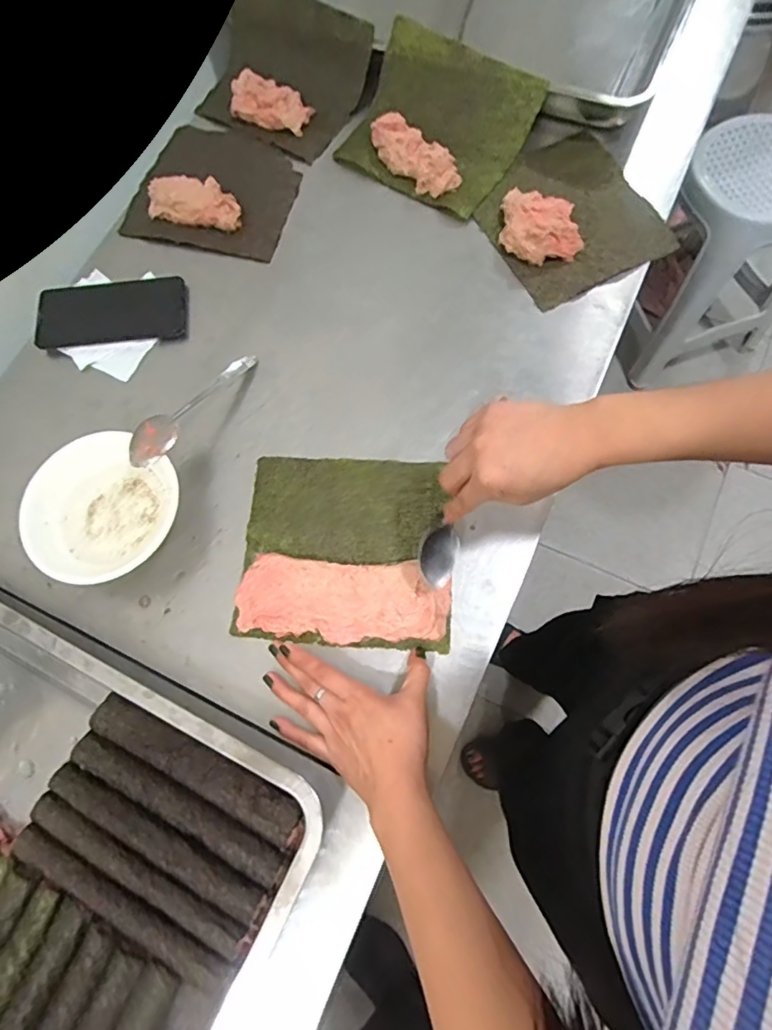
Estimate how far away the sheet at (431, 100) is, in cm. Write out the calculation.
Edge pixels: (379, 76), (525, 143)
Actual size parallel to the image plane ~ 19.2 cm
Size in the image = sqrt((525 - 379)**2 + (143 - 76)**2) = 161 px
Focal length ~ 520 px
Depth = focal length * actual size / size in the image = 520 * 19.2 / 161 = 62.0 cm
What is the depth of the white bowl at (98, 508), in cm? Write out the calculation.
Edge pixels: (18, 508), (177, 508)
Actual size parallel to the image plane ~ 15.2 cm
Size in the image = 177 - 18 = 159 px
Depth = focal length * actual size / size in the image = 520 * 15.2 / 159 = 49.7 cm
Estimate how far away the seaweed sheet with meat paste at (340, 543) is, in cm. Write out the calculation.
Edge pixels: (236, 589), (451, 589)
Actual size parallel to the image plane ~ 20.3 cm
Size in the image = 451 - 236 = 215 px
Depth = focal length * actual size / size in the image = 520 * 20.3 / 215 = 49.1 cm
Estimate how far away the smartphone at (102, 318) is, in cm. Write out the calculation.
Edge pixels: (36, 319), (188, 308)
Actual size parallel to the image plane ~ 17.4 cm
Size in the image = sqrt((188 - 36)**2 + (319 - 308)**2) = 152 px
Depth = focal length * actual size / size in the image = 520 * 17.4 / 152 = 59.5 cm
